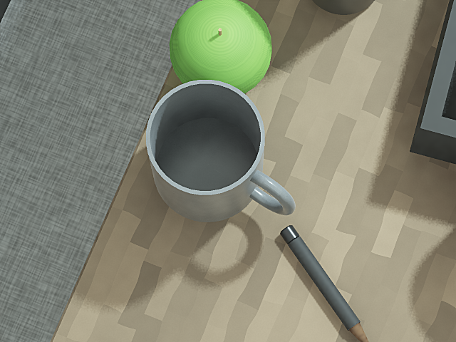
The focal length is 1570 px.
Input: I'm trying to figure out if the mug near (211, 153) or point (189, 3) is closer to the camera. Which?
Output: the mug near (211, 153)
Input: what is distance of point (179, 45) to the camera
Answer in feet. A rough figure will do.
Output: approx. 4 feet
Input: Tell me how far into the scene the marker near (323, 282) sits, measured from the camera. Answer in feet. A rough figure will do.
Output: approx. 4 feet
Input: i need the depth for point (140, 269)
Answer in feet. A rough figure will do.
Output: approx. 4 feet
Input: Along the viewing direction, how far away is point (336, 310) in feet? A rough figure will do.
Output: approx. 4 feet
